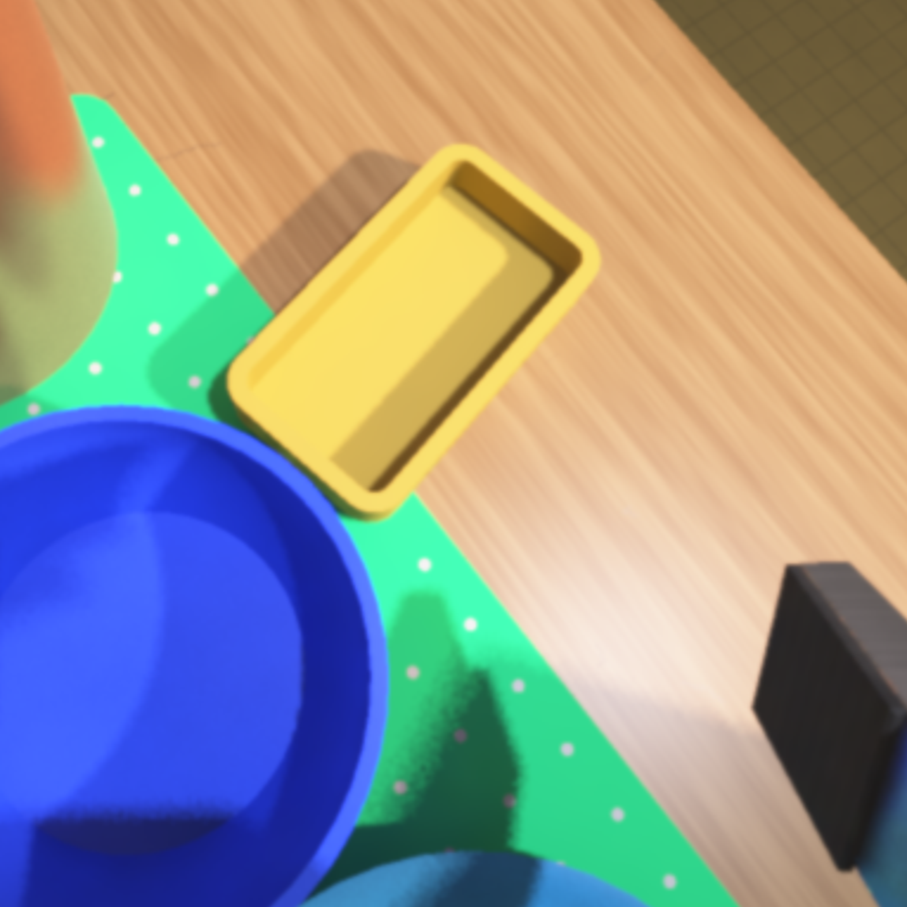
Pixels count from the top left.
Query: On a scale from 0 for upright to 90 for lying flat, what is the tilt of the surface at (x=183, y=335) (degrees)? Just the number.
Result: 90
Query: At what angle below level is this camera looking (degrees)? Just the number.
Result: 75
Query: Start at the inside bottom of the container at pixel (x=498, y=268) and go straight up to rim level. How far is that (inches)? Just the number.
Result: 0.5
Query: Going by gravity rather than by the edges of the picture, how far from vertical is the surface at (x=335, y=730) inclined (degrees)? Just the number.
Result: 22
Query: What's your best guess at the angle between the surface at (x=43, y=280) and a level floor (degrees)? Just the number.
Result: 88
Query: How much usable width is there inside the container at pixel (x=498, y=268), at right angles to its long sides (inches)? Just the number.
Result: 1.6
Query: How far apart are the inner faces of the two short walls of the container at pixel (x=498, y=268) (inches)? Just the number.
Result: 3.0
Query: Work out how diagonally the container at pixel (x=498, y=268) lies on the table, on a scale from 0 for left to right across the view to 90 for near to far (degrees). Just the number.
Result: 50
